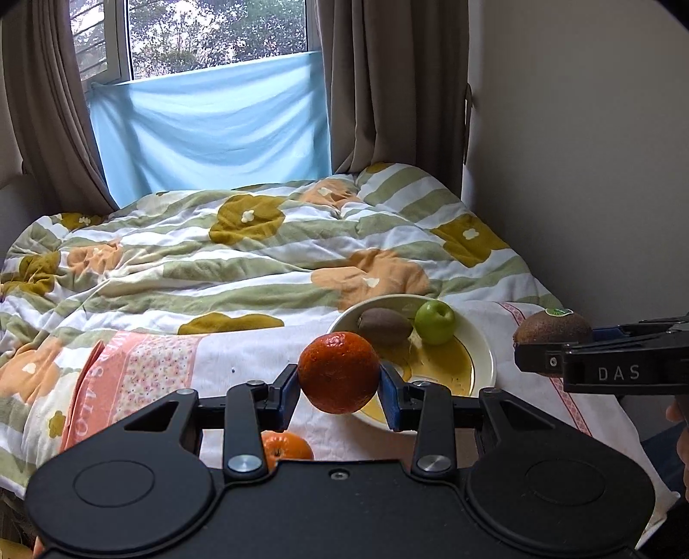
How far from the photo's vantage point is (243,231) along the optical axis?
0.94 metres

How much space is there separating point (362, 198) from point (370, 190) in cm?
4.5

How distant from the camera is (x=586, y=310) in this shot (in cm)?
76.6

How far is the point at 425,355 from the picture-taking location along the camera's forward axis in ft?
1.25

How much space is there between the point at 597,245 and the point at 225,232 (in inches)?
44.24

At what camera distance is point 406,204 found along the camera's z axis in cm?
107.8

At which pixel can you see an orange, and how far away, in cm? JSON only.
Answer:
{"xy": [287, 447], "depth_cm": 26.0}

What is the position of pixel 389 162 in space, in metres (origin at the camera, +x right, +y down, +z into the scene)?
(0.200, -0.551, 1.205)

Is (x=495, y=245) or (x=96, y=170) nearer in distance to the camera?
(x=495, y=245)

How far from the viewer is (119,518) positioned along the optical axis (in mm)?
37

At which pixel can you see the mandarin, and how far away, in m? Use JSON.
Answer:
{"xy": [338, 372], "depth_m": 0.128}

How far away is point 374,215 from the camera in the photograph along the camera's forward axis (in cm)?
94.1

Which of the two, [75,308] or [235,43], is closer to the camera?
[75,308]

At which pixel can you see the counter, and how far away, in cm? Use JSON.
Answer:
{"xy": [259, 357], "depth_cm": 39.3}

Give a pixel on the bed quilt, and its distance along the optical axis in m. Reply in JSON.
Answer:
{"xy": [259, 258], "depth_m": 0.856}

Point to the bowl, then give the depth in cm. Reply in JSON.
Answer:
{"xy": [484, 344], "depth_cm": 35.6}

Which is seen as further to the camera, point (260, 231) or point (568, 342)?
point (260, 231)

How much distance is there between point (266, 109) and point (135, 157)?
0.70 meters

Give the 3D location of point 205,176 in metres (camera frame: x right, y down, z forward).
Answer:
(-0.650, -0.596, 1.383)

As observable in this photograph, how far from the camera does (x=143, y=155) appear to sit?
1247 mm

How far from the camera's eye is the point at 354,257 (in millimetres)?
855

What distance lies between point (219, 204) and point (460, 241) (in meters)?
0.82
